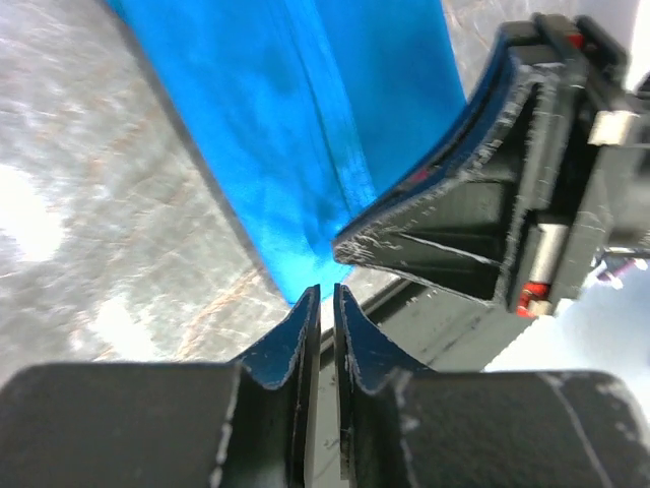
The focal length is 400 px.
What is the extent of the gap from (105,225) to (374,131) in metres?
0.151

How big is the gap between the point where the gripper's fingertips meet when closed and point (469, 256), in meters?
0.063

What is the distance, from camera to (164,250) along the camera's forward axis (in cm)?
19.9

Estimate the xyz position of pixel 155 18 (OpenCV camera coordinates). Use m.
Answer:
(-0.073, -0.094, 0.164)

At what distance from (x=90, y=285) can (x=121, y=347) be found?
3.7cm

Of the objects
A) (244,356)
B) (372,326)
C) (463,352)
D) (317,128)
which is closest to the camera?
(244,356)

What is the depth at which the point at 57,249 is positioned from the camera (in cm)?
17.6

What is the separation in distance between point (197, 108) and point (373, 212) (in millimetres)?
91

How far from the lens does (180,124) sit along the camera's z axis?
0.187 metres

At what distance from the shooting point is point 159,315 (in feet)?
0.677

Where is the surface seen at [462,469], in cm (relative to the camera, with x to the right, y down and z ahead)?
(1.0, 1.6, 2.9)

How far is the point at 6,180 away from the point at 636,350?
644mm

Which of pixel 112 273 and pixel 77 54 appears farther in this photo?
pixel 112 273

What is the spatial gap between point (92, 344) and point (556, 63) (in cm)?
22.2

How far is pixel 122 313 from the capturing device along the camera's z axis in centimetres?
19.7

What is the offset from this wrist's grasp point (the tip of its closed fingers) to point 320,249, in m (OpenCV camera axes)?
(-0.004, -0.016, 0.072)

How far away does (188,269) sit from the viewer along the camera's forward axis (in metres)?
0.207

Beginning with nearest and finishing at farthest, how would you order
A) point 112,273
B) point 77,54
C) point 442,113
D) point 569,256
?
point 569,256, point 77,54, point 112,273, point 442,113

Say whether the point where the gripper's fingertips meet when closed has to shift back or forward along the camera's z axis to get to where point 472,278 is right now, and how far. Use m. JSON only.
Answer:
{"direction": "forward", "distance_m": 0.021}

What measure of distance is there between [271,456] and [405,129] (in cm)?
21.8

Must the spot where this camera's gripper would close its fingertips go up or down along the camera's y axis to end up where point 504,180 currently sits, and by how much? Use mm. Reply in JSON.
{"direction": "up", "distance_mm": 41}

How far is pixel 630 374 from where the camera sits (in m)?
0.513

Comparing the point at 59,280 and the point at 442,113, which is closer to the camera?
the point at 59,280

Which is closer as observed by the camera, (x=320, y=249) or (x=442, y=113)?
(x=320, y=249)

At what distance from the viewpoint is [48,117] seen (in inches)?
6.40

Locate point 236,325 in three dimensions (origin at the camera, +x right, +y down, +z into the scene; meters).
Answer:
(-0.054, 0.046, 0.229)

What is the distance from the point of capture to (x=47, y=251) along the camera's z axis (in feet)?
0.573
